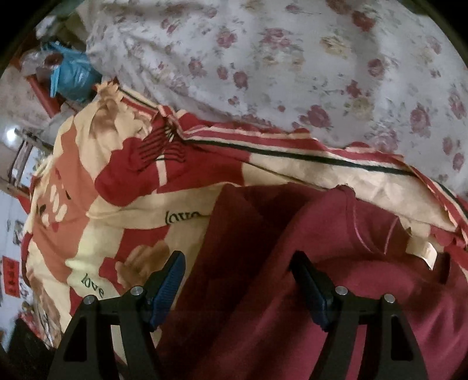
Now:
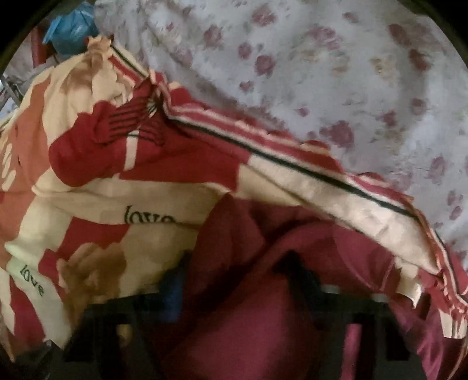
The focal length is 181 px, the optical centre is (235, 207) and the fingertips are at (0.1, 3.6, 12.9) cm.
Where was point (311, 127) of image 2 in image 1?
[292, 119]
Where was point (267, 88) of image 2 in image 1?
[249, 97]
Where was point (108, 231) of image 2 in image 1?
[154, 233]
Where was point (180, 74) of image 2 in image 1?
[183, 102]
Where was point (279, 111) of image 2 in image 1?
[263, 113]
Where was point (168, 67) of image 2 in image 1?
[173, 99]
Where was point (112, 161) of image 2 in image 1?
[149, 182]
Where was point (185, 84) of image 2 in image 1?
[189, 109]
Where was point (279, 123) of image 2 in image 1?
[267, 122]
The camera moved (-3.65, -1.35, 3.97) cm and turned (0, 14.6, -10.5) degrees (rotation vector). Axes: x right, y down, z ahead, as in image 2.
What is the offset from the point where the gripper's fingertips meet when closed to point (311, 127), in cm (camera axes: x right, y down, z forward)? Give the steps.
In image 1: (292, 119)
Lens distortion: significant, but it mostly cancels in the depth
Corrected for the turn = (292, 119) rotated by (0, -14.6, 10.5) degrees = (258, 131)
Parallax in x = 258 - 311 = -53 px
Pixels from centre = 258 - 235 = 23 px
Depth = (focal length * move right - pixels from centre * move ahead) / parallax = (181 * (-3.65) - 23 * 3.97) / (-53) = (-660.65 - 91.31) / (-53) = -751.96 / (-53) = 14.2 cm
Right of the camera ≈ 7.0 cm
Down from the camera ≈ -7.2 cm
From the fingertips = (right, down, depth) - fingertips = (7.0, -7.2, 14.2) - (0.1, 3.6, 12.9) = (6.9, -10.8, 1.3) cm
Between the fingers? no
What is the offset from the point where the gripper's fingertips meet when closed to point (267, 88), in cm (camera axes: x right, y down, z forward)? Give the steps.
In image 1: (249, 97)
Lens distortion: significant, but it mostly cancels in the depth
Corrected for the turn = (249, 97) rotated by (0, -14.6, 10.5) degrees = (223, 97)
Parallax in x = 223 - 267 = -44 px
Pixels from centre = 223 - 235 = -12 px
Depth = (focal length * move right - pixels from centre * move ahead) / parallax = (181 * (-3.65) - (-12) * 3.97) / (-44) = (-660.65 - (-47.64)) / (-44) = -613.01 / (-44) = 13.9 cm
Right of the camera ≈ 3.0 cm
Down from the camera ≈ -11.0 cm
From the fingertips = (right, down, depth) - fingertips = (3.0, -11.0, 13.9) - (0.1, 3.6, 12.9) = (2.9, -14.6, 1.0) cm
Between the fingers? no
